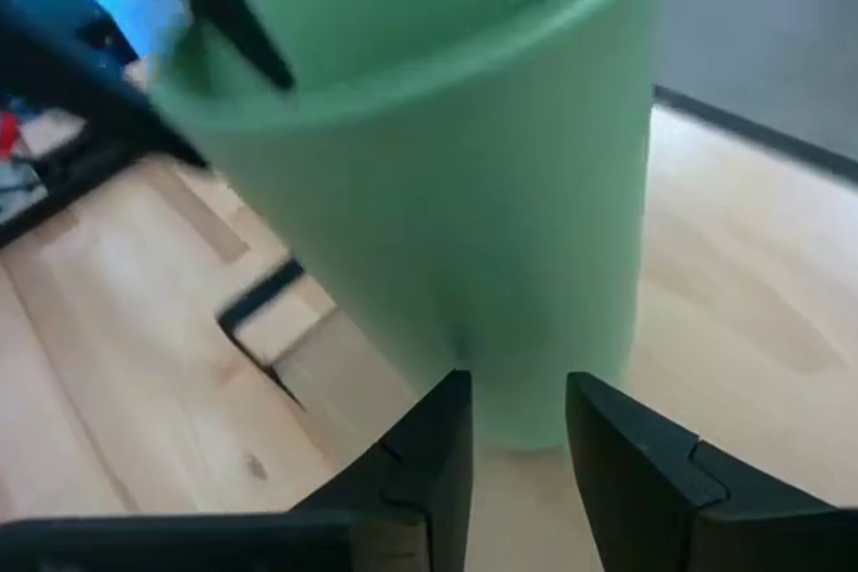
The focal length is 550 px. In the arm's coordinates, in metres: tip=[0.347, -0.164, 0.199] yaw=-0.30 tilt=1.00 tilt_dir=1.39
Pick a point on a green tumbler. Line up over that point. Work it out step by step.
Green tumbler: at (439, 165)
Spot straight below the gripper: (555, 490)
Error right in the picture ≈ -0.006 m
Error up in the picture ≈ 0.006 m
Picture right, in the arm's axes = (cos(yaw), sin(yaw)) = (cos(-0.30), sin(-0.30)) = (0.955, -0.296)
Picture up, in the arm's axes = (-sin(yaw), cos(yaw)) = (0.296, 0.955)
Move = error right * picture right + error up * picture up = -0.006 * (0.955, -0.296) + 0.006 * (0.296, 0.955) = (-0.004, 0.008) m
Goal = tip + move = (0.347, -0.164) + (-0.004, 0.008) = (0.343, -0.156) m
Distance to move = sqrt((-0.004)^2 + 0.008^2) = 0.009 m
Lined up before the move (within 0.02 m)? 0.009 < 0.02, so yes
